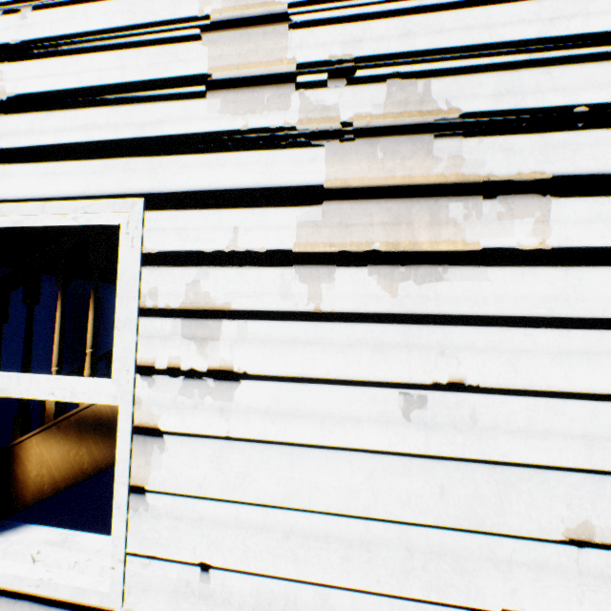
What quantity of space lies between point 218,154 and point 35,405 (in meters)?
8.63

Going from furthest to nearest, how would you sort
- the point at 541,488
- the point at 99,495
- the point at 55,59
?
the point at 99,495 → the point at 55,59 → the point at 541,488

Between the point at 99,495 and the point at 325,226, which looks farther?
the point at 99,495

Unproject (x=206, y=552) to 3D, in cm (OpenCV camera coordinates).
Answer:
(-37, 92, 114)

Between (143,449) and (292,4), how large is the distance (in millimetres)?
1846

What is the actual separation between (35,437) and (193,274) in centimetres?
123

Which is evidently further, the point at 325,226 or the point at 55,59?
the point at 55,59

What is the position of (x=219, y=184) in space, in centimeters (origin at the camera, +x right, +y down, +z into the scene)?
(-34, -48, 121)

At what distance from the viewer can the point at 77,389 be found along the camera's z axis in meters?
1.25

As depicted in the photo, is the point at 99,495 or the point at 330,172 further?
the point at 99,495

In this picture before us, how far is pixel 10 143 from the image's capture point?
1379 millimetres

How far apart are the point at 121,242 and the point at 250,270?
566mm

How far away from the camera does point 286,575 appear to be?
1090 mm

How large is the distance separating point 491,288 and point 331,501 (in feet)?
3.03

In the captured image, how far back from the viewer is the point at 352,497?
1.07 meters

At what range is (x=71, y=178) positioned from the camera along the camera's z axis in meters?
1.32

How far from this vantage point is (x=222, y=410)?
116 centimetres

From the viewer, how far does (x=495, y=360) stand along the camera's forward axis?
3.35 ft

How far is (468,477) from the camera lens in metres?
1.02

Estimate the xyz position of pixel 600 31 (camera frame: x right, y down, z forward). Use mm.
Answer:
(989, -919, 1026)

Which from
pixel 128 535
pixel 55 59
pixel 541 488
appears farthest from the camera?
pixel 55 59

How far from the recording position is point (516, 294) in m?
1.02

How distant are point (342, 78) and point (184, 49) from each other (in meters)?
0.68
